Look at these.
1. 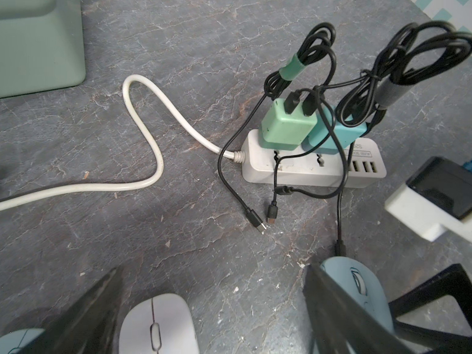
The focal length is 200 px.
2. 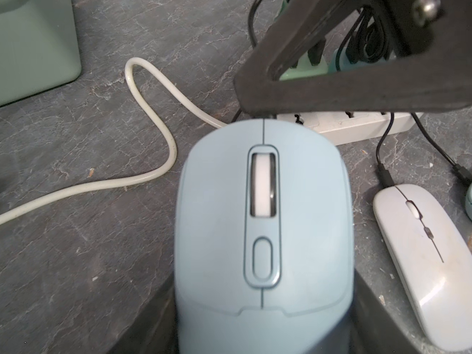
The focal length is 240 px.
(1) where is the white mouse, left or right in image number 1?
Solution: left
